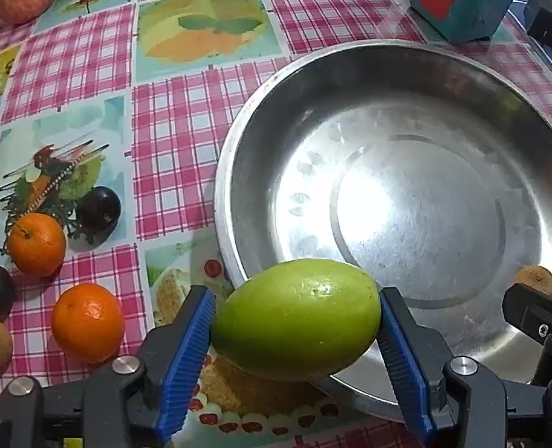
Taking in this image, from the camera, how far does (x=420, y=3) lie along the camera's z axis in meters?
0.281

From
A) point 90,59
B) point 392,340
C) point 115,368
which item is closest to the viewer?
point 115,368

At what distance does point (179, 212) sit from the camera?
0.210m

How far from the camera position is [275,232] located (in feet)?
0.654

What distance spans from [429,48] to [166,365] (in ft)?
0.825

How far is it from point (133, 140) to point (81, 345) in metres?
0.138

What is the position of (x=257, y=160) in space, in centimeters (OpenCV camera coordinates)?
(-1.0, -3.5, 20.2)

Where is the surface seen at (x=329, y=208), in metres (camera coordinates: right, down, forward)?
(0.031, -0.009, 0.211)

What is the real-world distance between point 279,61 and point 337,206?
126 mm

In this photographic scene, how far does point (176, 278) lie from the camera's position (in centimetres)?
19.5

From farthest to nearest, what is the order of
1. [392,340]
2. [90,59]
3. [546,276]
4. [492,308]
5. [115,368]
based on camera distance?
[90,59] → [492,308] → [546,276] → [392,340] → [115,368]

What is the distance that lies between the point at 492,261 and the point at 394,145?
3.85 inches

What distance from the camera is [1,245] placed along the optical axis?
200 millimetres

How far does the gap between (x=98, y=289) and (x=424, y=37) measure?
0.314 m

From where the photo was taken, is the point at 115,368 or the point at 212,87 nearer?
the point at 115,368

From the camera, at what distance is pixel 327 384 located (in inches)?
5.60

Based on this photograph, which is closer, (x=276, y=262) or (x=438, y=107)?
(x=276, y=262)

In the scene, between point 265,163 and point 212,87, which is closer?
point 265,163

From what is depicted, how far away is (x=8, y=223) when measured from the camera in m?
0.206

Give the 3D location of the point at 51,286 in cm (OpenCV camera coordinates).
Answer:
(-13.4, 4.0, 19.1)

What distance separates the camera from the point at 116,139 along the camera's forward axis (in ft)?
0.758

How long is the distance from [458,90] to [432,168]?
0.068m

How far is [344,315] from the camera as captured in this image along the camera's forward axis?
100 mm
